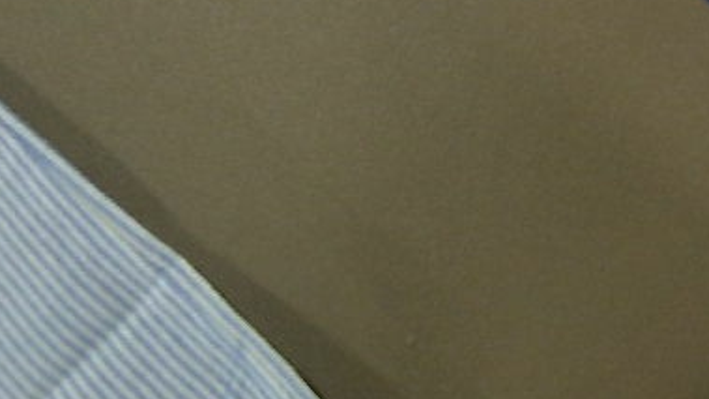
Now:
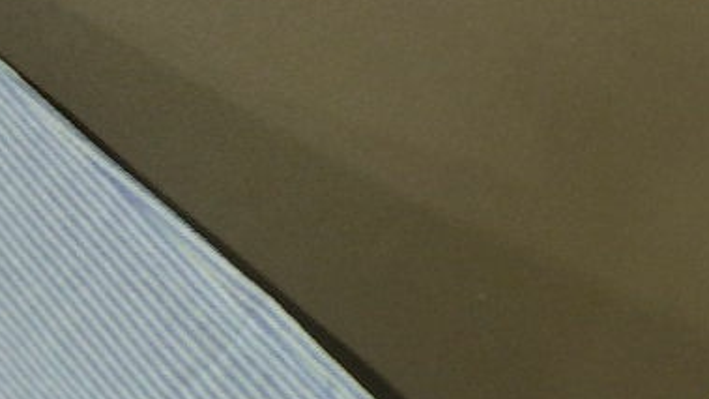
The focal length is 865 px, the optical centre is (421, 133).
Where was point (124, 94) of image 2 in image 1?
[29, 88]
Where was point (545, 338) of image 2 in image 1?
[482, 393]
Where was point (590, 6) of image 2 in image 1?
[551, 7]
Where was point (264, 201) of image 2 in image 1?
[171, 214]
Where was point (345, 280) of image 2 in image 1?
[255, 311]
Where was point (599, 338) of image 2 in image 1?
[547, 397]
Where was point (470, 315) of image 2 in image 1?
[396, 361]
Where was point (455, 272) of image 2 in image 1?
[382, 308]
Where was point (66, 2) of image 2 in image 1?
out of view
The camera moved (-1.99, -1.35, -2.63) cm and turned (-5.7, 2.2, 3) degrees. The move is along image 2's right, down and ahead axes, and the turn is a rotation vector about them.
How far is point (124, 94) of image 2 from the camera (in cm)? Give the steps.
In image 1: (29, 88)
Lens distortion: small
With the camera's turn undone = (29, 88) rotated by (5.7, -2.2, -3) degrees = (-20, 22)
Shift in x = -20 - 124 = -144 px
Pixels from centre = -20 - 421 = -441 px
Depth = (focal length · move right - pixels from centre · move ahead) / shift = (865 · (-1.99) - (-441) · (-2.63)) / (-144) = (-1721.35 - 1159.83) / (-144) = -2881.18 / (-144) = 20.0 cm
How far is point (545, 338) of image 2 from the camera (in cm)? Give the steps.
In image 1: (482, 393)
Lens distortion: small
With the camera's turn undone = (482, 393) rotated by (5.7, -2.2, -3) degrees = (459, 299)
Shift in x = 459 - 545 = -86 px
Pixels from centre = 459 - 421 = 38 px
Depth = (focal length · move right - pixels from centre · move ahead) / shift = (865 · (-1.99) - 38 · (-2.63)) / (-86) = (-1721.35 - (-99.94)) / (-86) = -1621.41 / (-86) = 18.9 cm
